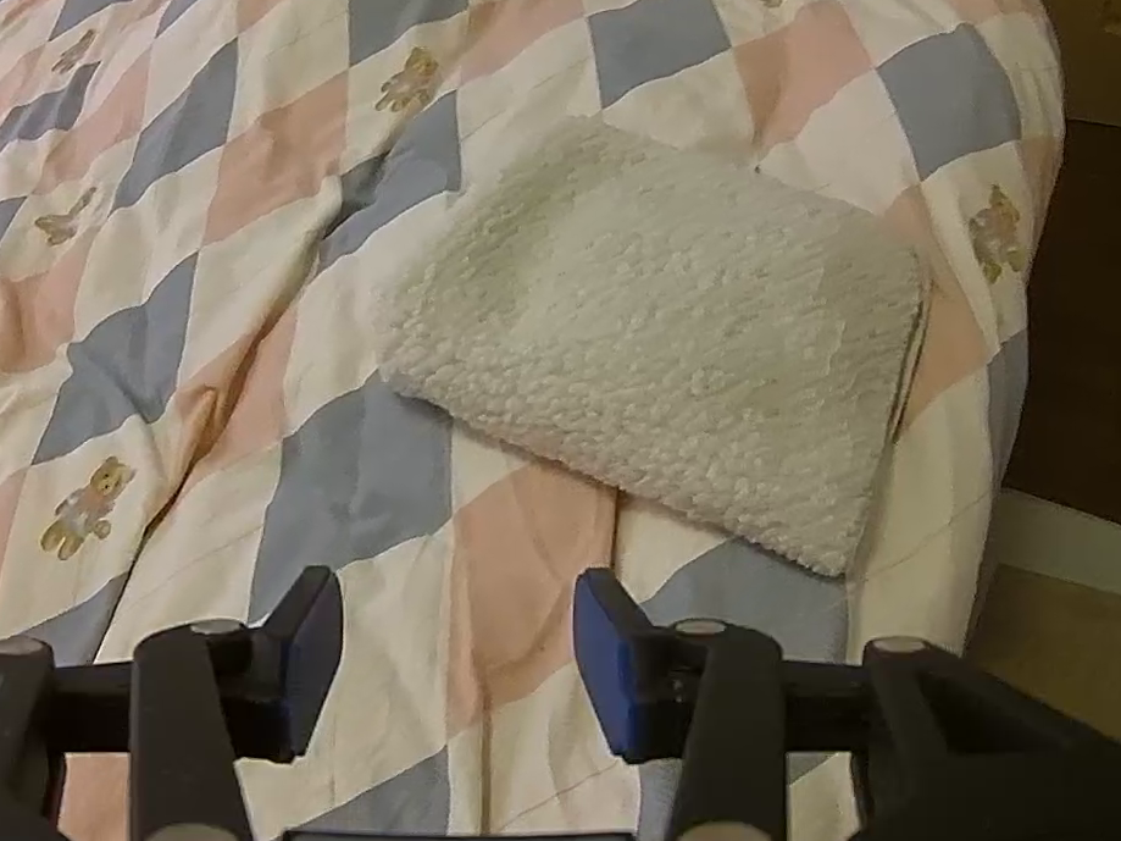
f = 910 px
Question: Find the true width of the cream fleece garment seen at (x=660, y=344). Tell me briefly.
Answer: To fit around the cream fleece garment seen at (x=660, y=344), the fingers should spread 287 mm.

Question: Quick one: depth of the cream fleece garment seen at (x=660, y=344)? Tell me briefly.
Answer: The camera is separated from the cream fleece garment seen at (x=660, y=344) by 472 mm.

